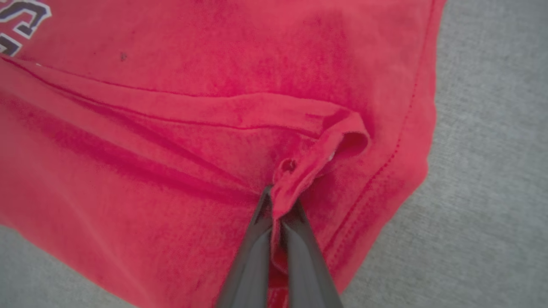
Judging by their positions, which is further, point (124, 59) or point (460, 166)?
point (124, 59)

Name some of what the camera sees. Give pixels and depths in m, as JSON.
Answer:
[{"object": "garment", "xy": [171, 107], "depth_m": 0.105}]

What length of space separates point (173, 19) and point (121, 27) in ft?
0.10

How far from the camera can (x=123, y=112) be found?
0.358 ft

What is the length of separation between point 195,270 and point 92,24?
147 mm

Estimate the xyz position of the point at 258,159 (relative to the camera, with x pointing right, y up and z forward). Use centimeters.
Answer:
(-0.7, -0.3, 9.6)

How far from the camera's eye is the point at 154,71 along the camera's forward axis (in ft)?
0.36

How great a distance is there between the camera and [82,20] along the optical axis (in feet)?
0.38

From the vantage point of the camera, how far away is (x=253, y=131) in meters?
0.10

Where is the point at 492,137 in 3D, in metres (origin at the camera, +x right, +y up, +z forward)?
(0.100, 0.008, 0.093)

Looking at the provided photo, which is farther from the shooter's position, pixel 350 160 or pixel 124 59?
pixel 124 59

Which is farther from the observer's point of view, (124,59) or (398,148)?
(124,59)

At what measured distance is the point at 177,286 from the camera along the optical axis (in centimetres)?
9.8

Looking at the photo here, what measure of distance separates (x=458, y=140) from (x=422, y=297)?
71mm

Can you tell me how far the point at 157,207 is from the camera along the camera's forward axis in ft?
0.33

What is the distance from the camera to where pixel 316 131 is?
9.2 cm

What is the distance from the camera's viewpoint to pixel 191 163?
102mm

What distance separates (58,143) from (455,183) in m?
0.20
